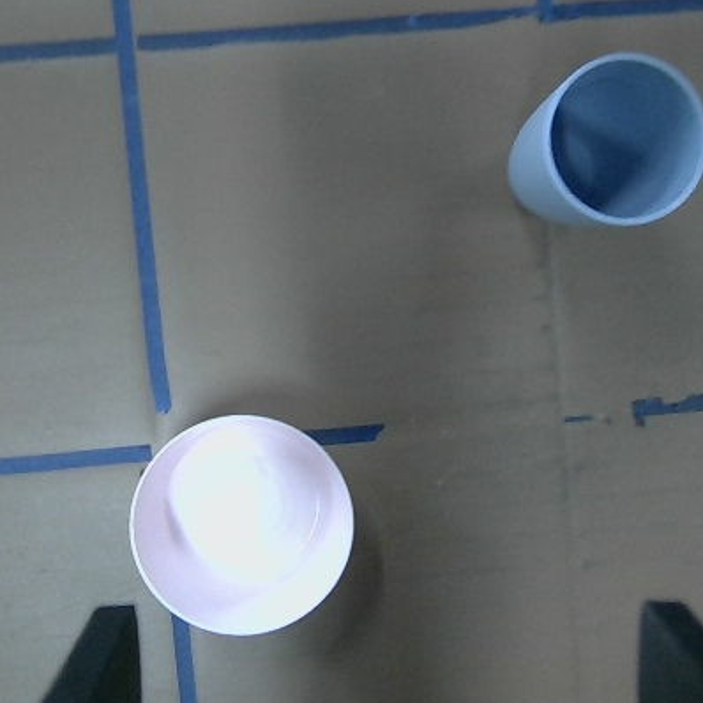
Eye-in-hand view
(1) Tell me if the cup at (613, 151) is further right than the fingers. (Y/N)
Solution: Y.
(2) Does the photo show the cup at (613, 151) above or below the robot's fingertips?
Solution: Above.
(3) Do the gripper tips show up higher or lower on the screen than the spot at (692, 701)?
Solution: Higher.
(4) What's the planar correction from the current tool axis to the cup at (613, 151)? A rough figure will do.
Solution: Right: 14 cm, up: 12 cm.
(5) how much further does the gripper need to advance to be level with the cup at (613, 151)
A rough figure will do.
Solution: Approx. 30 cm.
